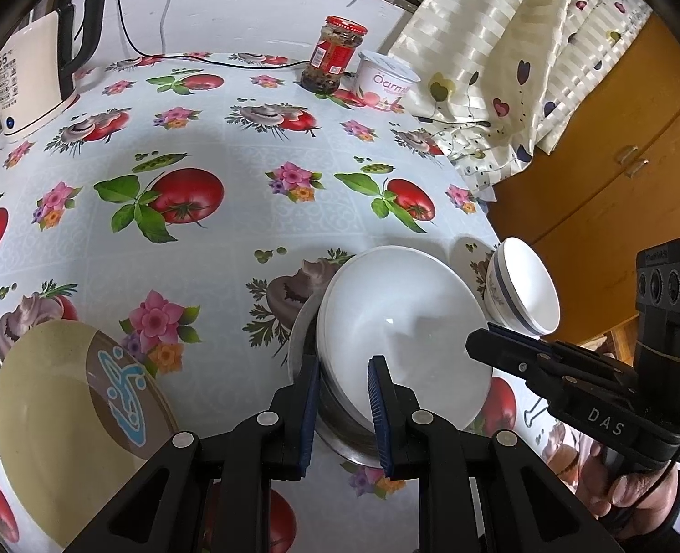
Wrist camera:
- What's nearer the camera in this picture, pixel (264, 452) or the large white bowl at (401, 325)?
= pixel (264, 452)
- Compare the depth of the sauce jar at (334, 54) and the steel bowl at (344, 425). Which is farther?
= sauce jar
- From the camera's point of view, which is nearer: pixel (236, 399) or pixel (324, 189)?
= pixel (236, 399)
